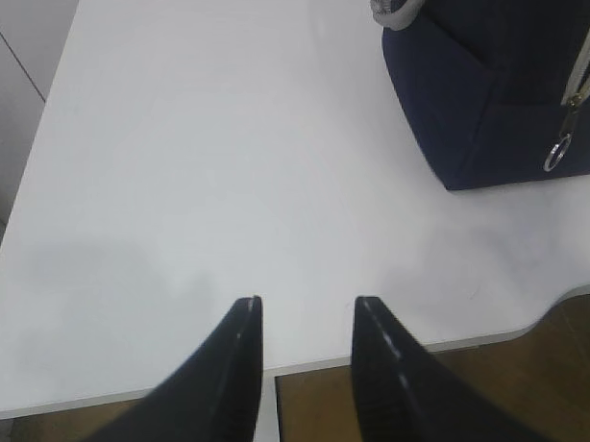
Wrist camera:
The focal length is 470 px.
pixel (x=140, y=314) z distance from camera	14.8 in.
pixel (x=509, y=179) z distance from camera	15.6 in.
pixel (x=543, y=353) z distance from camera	39.7 in.
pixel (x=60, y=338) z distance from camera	14.6 in.
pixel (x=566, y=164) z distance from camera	15.3 in.
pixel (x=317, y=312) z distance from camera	14.3 in.
